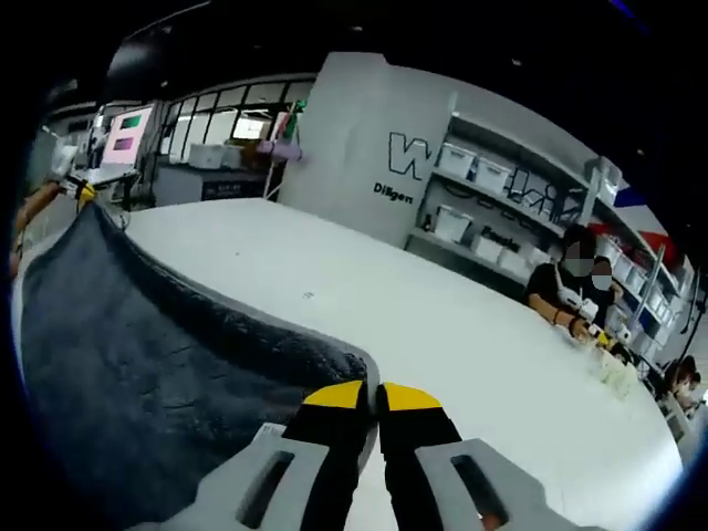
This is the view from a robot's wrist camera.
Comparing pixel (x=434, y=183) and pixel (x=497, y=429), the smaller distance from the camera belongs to pixel (x=497, y=429).
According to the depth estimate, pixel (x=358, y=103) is two hundred fifteen centimetres from the camera.
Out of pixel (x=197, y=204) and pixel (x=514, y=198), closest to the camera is pixel (x=197, y=204).
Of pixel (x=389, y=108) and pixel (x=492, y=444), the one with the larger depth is pixel (x=389, y=108).
